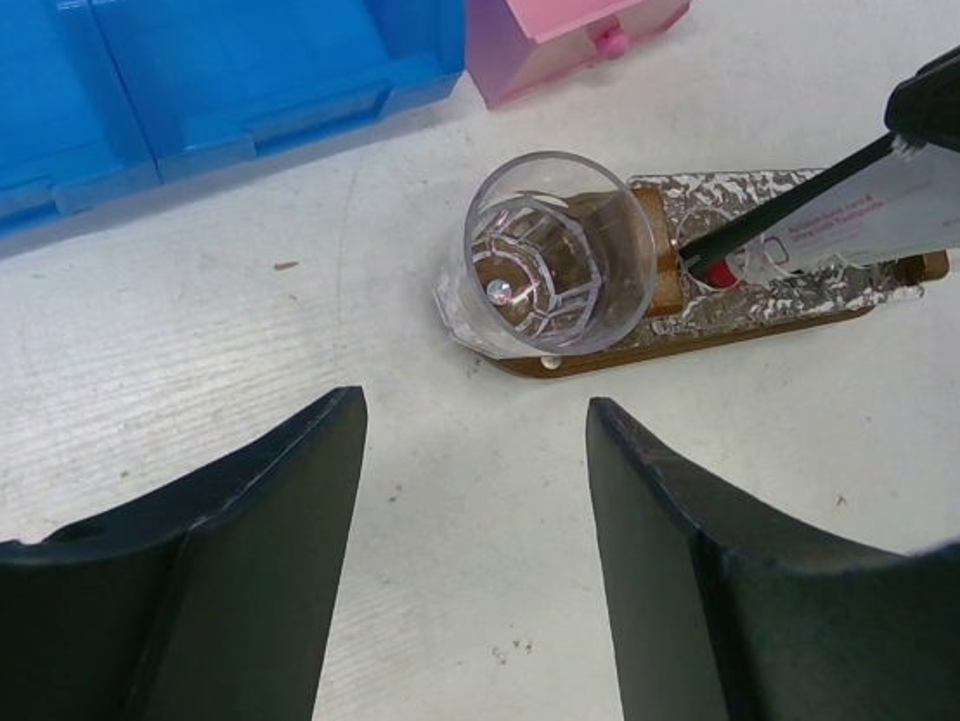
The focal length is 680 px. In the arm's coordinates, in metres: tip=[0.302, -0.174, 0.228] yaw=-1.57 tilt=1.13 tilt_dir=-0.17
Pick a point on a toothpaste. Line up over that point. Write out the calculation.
Toothpaste: at (933, 219)
Going straight down, the gripper lands at: (347, 445)
Error right in the picture ~ 0.200 m
Error up in the picture ~ 0.087 m
Picture right, in the arm's axes = (cos(yaw), sin(yaw)) = (cos(-1.57), sin(-1.57)) = (0.001, -1.000)
Picture up, in the arm's axes = (-sin(yaw), cos(yaw)) = (1.000, 0.001)
Move = error right * picture right + error up * picture up = 0.200 * (0.001, -1.000) + 0.087 * (1.000, 0.001) = (0.087, -0.200) m
Target = tip + move = (0.302, -0.174) + (0.087, -0.200) = (0.389, -0.374) m
Length of the move = sqrt(0.087**2 + (-0.200)**2) = 0.218 m
Lined up to begin with (within 0.02 m)? 0.218 >= 0.02, so no
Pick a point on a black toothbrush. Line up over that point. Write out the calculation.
Black toothbrush: at (794, 207)
Going straight down, the gripper lands at: (347, 445)
Error right in the picture ~ 0.155 m
Error up in the picture ~ 0.095 m
Picture right, in the arm's axes = (cos(yaw), sin(yaw)) = (cos(-1.57), sin(-1.57)) = (0.001, -1.000)
Picture up, in the arm's axes = (-sin(yaw), cos(yaw)) = (1.000, 0.001)
Move = error right * picture right + error up * picture up = 0.155 * (0.001, -1.000) + 0.095 * (1.000, 0.001) = (0.095, -0.155) m
Target = tip + move = (0.302, -0.174) + (0.095, -0.155) = (0.397, -0.329) m
Length of the move = sqrt(0.095**2 + (-0.155)**2) = 0.182 m
Lined up to begin with (within 0.02 m)? 0.182 >= 0.02, so no
